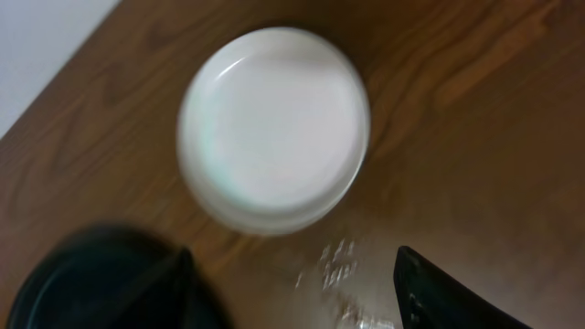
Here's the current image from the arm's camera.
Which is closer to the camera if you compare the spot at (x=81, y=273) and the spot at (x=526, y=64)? The spot at (x=526, y=64)
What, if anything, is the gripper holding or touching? Nothing that can be seen
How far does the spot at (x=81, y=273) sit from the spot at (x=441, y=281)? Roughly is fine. ~17 inches
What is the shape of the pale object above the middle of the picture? It is round.
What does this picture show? A blurry view of a white plate on a brown wooden surface, with dark shapes at the bottom corners and a pale patch at the top left.
